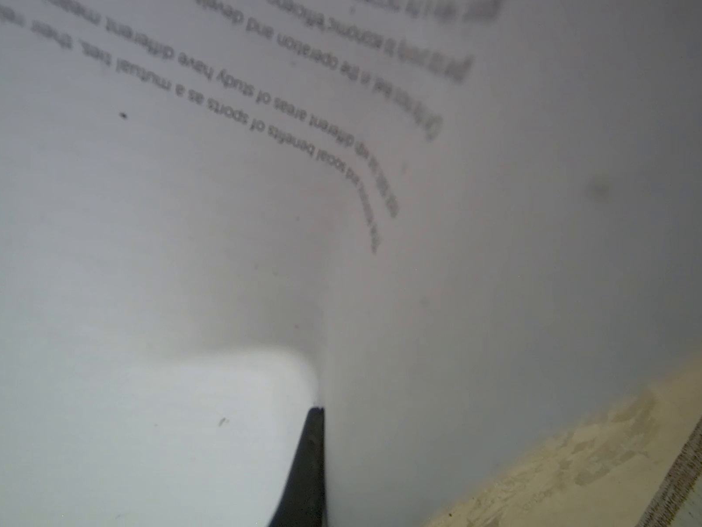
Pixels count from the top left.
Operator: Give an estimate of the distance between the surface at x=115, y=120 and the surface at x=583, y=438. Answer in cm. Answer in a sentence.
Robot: distance from the surface at x=115, y=120 to the surface at x=583, y=438 is roughly 25.9 cm
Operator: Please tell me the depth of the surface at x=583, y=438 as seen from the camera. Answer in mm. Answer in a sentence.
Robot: The camera sees the surface at x=583, y=438 at a depth of 187 mm.
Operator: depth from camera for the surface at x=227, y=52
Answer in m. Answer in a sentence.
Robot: From where the picture was taken, the surface at x=227, y=52 is about 0.065 m away.
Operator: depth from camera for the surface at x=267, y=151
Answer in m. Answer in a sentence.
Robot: Relative to the camera, the surface at x=267, y=151 sits at a depth of 0.077 m.
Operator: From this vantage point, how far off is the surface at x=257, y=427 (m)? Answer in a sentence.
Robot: The depth of the surface at x=257, y=427 is 0.113 m.
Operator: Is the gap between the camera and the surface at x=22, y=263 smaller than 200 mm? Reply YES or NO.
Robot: YES
